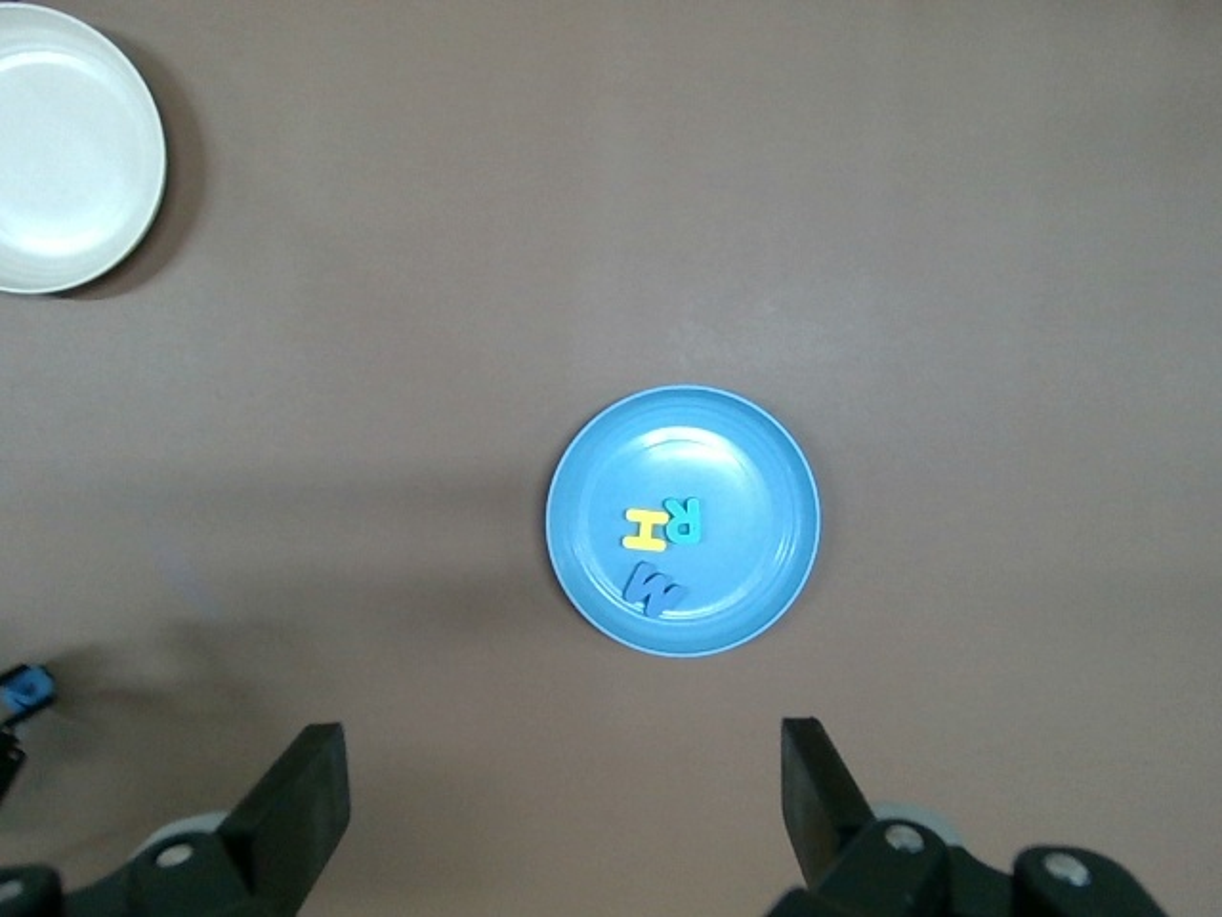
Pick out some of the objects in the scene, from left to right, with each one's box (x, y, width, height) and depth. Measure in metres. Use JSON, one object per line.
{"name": "white plate", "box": [0, 2, 166, 292], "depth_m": 0.535}
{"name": "blue plate", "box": [546, 386, 275, 271], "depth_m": 0.547}
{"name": "blue letter", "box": [622, 562, 65, 55], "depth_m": 0.552}
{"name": "yellow letter", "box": [622, 508, 48, 44], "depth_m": 0.548}
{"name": "teal letter", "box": [663, 497, 40, 47], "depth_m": 0.550}

